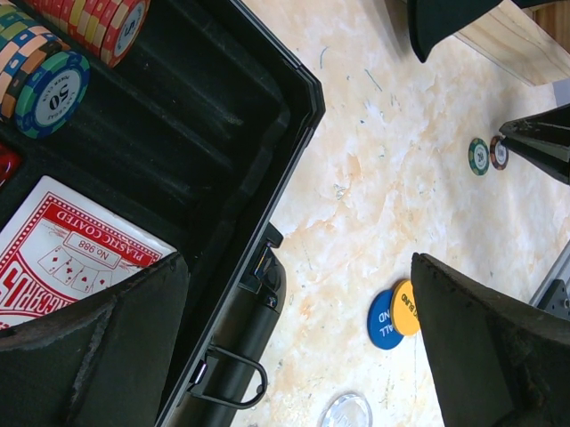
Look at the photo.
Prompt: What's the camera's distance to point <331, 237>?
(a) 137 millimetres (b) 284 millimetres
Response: b

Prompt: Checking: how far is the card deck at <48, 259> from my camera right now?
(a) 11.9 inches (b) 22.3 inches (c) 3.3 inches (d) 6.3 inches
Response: d

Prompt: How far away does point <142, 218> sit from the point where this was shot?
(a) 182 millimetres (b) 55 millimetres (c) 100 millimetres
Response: a

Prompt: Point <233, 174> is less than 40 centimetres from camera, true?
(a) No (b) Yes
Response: b

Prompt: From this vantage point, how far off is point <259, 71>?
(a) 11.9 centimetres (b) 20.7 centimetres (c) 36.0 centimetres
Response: b

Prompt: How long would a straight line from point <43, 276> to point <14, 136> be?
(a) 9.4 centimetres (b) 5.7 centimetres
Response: b

